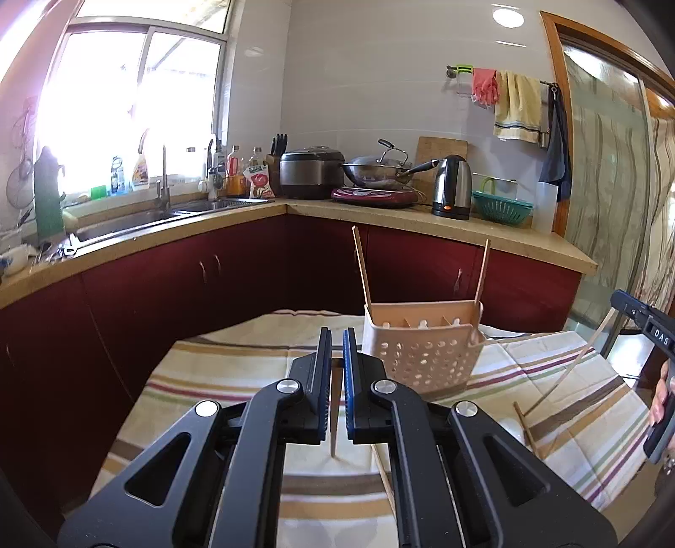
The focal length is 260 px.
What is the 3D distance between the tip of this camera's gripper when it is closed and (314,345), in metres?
0.387

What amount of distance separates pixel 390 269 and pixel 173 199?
105.6 centimetres

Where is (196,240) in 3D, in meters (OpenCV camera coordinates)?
(-0.409, -0.093, 0.673)

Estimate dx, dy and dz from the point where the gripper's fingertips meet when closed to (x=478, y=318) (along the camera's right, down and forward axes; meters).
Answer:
(0.218, 0.038, 0.225)

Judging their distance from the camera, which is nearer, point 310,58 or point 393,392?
point 393,392

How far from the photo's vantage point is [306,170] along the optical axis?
3.472ft

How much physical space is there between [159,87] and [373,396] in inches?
62.50

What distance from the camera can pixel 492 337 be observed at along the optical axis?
523 millimetres

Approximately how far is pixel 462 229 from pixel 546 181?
0.641 meters

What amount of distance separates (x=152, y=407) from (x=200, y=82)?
5.292 feet

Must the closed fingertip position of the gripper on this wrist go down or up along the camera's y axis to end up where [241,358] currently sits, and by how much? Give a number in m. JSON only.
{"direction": "down", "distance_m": 0.121}

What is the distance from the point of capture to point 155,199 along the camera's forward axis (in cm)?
86.9

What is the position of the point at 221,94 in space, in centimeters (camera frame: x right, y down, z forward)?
(-69.9, -106.7, 117.7)

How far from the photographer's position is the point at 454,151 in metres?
1.064

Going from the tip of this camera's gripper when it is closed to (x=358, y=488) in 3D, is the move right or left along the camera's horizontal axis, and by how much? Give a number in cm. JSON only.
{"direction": "right", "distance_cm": 2.4}

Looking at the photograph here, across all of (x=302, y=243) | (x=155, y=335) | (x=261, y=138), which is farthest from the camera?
(x=261, y=138)

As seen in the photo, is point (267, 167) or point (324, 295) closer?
point (324, 295)

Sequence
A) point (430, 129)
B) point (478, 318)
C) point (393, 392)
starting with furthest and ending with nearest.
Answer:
point (430, 129) → point (478, 318) → point (393, 392)

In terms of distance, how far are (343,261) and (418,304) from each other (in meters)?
0.601

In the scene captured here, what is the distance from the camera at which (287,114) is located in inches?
59.50

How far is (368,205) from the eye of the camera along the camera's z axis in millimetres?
961

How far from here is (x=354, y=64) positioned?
117.4cm

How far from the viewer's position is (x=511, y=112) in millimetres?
799

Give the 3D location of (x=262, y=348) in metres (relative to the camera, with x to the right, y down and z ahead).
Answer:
(-0.142, 0.146, 0.463)

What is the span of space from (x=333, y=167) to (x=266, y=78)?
3.146 ft

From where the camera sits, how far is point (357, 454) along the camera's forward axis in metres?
0.268
